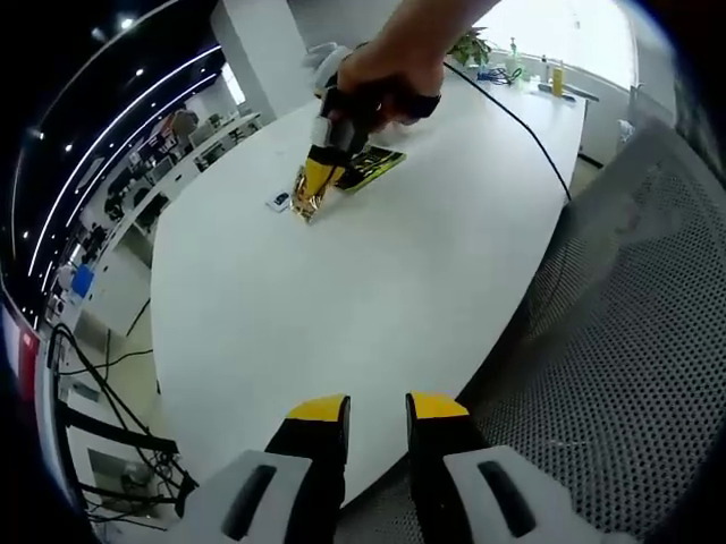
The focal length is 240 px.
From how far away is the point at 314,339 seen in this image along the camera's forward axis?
194mm

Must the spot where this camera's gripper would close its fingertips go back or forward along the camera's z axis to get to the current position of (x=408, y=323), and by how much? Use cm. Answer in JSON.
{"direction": "forward", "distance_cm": 5.8}

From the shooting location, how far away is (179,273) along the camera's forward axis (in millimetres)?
326

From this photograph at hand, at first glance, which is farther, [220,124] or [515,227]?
[220,124]

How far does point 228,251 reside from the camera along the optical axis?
0.308 meters

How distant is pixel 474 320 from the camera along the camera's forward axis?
16.9 cm

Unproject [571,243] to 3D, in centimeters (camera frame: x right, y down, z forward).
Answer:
(19.5, -4.2, 17.5)

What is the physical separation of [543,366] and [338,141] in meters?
0.269

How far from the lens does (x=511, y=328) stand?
0.159 metres

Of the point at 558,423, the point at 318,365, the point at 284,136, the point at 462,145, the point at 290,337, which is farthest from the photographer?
the point at 284,136

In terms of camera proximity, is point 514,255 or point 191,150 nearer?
point 514,255

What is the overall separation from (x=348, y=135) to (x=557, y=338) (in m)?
0.261

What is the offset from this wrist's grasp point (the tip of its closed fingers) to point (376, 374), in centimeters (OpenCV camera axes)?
(0.4, 1.4, 4.1)

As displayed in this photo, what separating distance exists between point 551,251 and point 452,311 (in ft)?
0.405

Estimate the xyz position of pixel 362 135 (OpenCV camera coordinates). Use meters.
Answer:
(-0.013, -0.163, 0.223)

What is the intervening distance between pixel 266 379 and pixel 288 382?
25 mm

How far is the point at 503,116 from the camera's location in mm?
378

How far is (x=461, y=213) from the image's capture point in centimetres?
23.3

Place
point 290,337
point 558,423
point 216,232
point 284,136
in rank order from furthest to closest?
point 284,136 > point 216,232 > point 290,337 > point 558,423

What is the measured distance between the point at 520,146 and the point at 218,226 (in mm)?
548

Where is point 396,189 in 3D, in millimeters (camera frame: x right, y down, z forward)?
(28, -119, 280)

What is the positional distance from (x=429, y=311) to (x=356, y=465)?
0.128m

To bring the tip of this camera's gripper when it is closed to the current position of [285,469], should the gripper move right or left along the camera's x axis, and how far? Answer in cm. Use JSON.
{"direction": "left", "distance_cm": 2.3}

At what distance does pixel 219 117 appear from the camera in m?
3.316

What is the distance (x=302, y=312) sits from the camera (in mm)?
213

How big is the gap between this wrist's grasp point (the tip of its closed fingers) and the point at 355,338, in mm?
63

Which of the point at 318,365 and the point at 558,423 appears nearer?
the point at 558,423
